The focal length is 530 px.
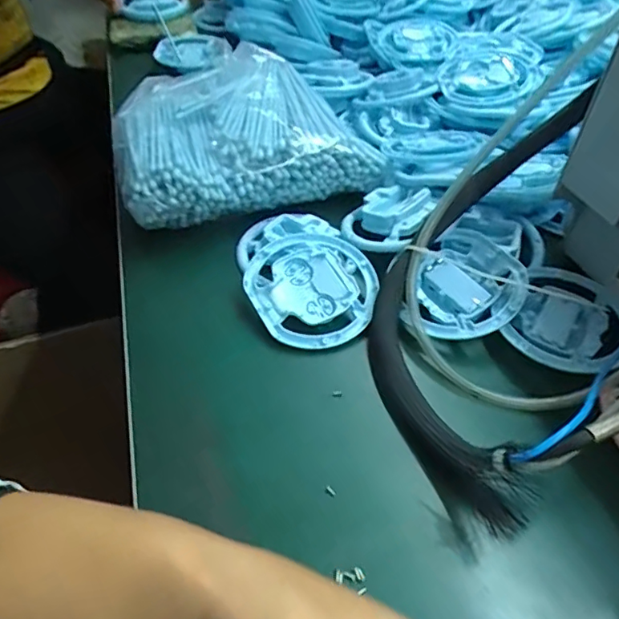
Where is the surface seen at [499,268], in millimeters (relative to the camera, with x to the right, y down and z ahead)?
(154, -33, 428)

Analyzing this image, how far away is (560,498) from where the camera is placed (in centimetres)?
32.0

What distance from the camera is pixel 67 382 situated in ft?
2.27

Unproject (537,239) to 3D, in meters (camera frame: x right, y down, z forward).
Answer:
(0.203, -0.063, 0.471)

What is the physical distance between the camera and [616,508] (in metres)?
0.32

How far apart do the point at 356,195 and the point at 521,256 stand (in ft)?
0.57

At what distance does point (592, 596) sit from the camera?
28.9 cm

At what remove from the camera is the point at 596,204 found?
14.58 inches

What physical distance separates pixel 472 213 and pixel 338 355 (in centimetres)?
18.6

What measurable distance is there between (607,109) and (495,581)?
30.3 centimetres

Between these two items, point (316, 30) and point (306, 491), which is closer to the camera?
point (306, 491)

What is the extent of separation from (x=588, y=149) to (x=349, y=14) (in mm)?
541

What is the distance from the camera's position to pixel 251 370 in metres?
0.39

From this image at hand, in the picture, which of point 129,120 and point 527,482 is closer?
point 527,482

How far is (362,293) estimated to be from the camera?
1.382ft

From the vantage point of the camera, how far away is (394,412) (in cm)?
35.9

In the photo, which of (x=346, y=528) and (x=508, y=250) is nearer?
(x=346, y=528)

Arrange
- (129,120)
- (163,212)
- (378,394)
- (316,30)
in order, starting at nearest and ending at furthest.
(378,394), (163,212), (129,120), (316,30)

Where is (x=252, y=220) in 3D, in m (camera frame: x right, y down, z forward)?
(-0.054, -0.084, 0.495)

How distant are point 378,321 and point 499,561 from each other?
0.594 feet

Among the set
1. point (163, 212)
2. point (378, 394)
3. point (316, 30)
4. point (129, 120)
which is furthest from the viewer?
point (316, 30)

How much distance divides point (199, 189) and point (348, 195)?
157mm

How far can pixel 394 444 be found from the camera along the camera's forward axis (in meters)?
0.34
